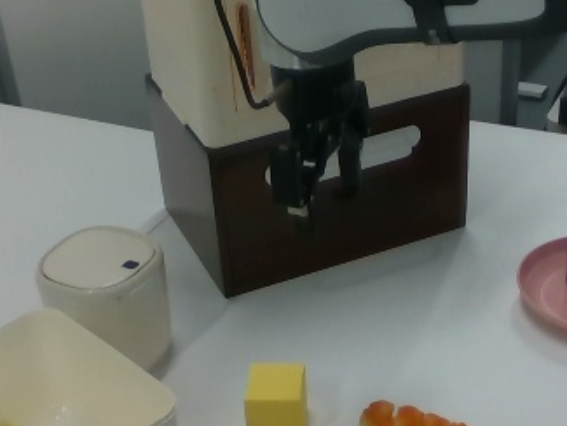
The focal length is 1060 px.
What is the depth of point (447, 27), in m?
0.706
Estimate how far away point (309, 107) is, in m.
0.930
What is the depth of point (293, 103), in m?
0.933
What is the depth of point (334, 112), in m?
0.935
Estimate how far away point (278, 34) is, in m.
0.773
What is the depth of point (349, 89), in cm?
93.7
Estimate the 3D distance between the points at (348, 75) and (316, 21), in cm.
18.9
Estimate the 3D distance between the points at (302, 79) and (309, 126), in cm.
5.0
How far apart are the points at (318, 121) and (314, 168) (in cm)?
4.3
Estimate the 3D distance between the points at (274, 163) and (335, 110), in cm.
7.1
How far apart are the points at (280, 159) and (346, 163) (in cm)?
13.2
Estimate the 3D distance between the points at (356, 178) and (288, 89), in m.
0.161
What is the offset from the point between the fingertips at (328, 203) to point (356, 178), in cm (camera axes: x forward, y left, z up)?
2.2, -2.9, 2.5
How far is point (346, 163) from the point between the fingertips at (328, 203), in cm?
4.8
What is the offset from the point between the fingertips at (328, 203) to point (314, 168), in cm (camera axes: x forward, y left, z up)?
-7.0, 1.7, 3.0
